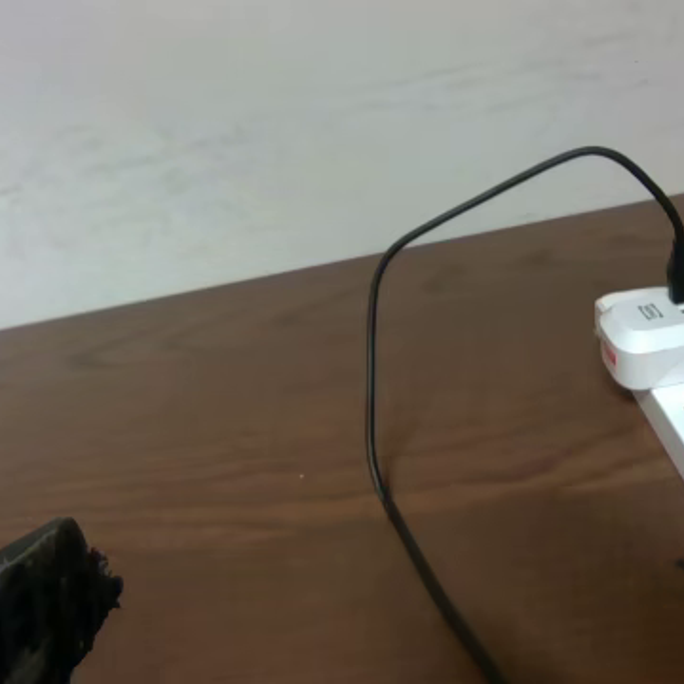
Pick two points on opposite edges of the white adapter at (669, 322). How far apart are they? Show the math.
Physical span: about 5.2 cm
Endpoints: (662, 287), (681, 380)
Span in the image = sqrt((681 - 662)^2 + (380 - 287)^2) = 95 px
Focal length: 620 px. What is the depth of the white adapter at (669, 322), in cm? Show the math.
Depth = focal length * physical span / span in the image = 620 * 5.2 / 95 = 33.9 cm
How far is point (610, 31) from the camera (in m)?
0.52
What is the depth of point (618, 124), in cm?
56.1
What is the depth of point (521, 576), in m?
0.27
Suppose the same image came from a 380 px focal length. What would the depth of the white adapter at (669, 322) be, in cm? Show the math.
Depth = focal length * physical span / span in the image = 380 * 5.2 / 95 = 20.8 cm
